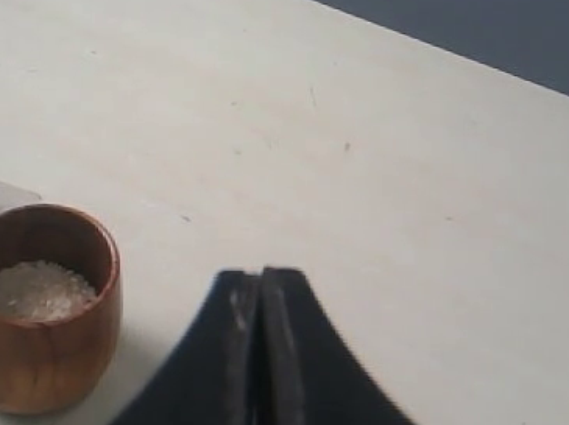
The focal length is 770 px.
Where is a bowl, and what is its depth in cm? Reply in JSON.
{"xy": [27, 368], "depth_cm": 31.5}
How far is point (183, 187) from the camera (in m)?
0.49
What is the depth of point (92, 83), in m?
0.55
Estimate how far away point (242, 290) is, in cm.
10.6
